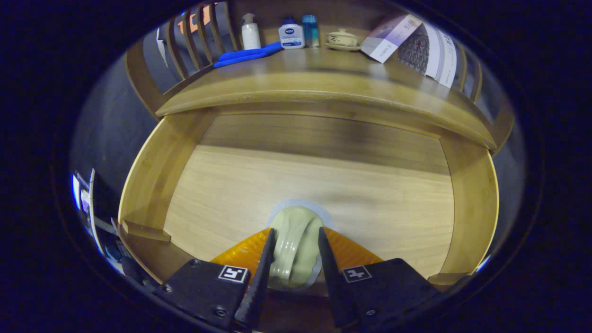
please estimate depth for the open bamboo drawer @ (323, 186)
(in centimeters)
19.4 cm
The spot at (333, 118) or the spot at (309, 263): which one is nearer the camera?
The spot at (309, 263)
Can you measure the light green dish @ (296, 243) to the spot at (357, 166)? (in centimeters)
14.7 cm
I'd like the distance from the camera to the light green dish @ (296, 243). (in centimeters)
11.8 cm
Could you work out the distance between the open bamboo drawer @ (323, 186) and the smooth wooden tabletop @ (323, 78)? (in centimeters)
14.8 cm
